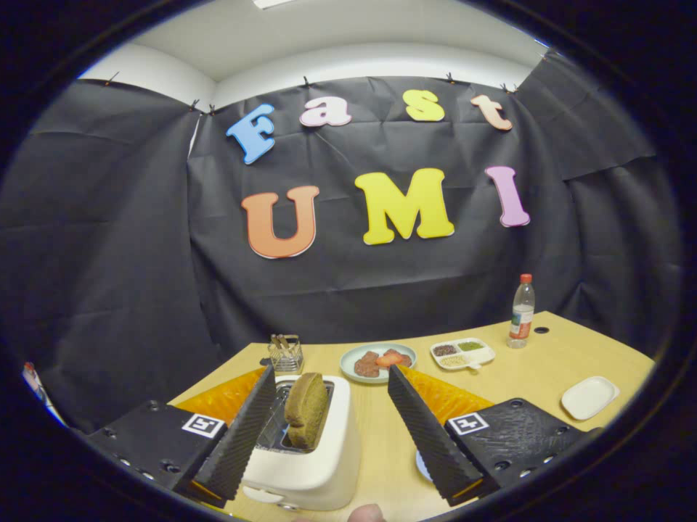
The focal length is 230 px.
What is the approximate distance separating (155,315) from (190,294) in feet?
0.687

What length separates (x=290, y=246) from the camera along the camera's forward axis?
2.899ft

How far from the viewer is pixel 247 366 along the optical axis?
61.6 cm

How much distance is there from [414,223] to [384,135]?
45.6 cm

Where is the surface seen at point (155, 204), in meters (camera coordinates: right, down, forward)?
(-0.748, -0.262, 0.650)

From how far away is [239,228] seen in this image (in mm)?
882

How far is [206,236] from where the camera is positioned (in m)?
0.825

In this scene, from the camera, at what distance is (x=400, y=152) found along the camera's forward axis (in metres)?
0.851

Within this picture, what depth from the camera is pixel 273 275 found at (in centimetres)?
88.3

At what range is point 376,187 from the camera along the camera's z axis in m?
0.868

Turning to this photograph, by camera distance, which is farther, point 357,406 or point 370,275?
point 370,275

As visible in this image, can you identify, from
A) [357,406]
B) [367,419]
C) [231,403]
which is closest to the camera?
[231,403]

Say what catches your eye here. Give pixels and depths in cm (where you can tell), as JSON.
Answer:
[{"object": "small white divided tray", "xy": [464, 354], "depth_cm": 52.1}, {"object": "empty white dish", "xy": [589, 397]}, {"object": "small wire holder", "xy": [287, 352]}, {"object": "pale wooden table", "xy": [520, 363], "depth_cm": 39.5}, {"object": "clear bottle", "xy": [521, 311]}, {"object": "white toaster", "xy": [309, 464]}]

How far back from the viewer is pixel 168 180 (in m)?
0.706

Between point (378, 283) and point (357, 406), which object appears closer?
point (357, 406)

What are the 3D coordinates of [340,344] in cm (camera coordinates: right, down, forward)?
(-2.7, 33.2, 76.1)

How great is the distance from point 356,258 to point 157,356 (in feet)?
2.893

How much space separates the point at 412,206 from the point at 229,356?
107.6cm
